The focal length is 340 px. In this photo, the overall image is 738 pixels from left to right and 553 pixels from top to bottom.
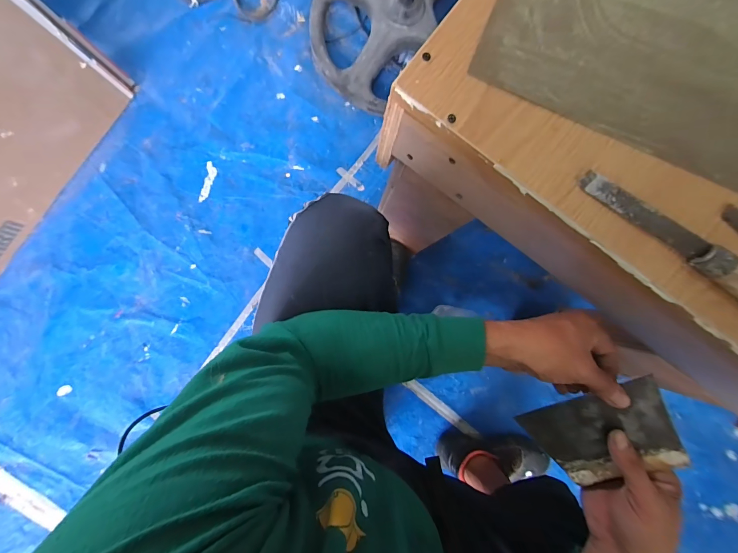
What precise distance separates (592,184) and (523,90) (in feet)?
0.324

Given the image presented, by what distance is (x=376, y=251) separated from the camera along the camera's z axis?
38.8 cm

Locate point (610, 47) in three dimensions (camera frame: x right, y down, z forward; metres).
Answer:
(0.209, -0.198, 0.294)

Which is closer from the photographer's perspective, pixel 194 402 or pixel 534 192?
pixel 194 402

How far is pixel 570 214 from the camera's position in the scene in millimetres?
288

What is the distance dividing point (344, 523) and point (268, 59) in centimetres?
106.6

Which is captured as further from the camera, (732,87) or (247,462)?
(732,87)

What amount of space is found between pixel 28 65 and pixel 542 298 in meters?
1.257

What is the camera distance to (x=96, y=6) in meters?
0.912

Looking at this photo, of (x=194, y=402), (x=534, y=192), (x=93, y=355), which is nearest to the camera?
(x=194, y=402)

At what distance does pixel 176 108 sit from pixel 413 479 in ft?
3.390

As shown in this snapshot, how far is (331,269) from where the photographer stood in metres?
0.383

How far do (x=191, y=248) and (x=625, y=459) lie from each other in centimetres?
93.3

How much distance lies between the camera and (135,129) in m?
0.893

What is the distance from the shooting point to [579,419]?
0.390 meters

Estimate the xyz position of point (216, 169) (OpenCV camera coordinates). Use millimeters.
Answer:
(-405, -285, 901)

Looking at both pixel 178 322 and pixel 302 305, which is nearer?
pixel 302 305

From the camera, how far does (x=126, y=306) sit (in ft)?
2.853

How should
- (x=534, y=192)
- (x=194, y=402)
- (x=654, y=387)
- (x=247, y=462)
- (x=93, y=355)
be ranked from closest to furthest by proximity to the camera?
(x=247, y=462), (x=194, y=402), (x=534, y=192), (x=654, y=387), (x=93, y=355)

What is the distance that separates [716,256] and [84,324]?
3.804 feet

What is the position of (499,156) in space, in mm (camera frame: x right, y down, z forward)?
(110, -101, 287)

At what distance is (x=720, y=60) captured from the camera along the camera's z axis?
0.302 meters

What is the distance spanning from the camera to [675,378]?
19.32 inches
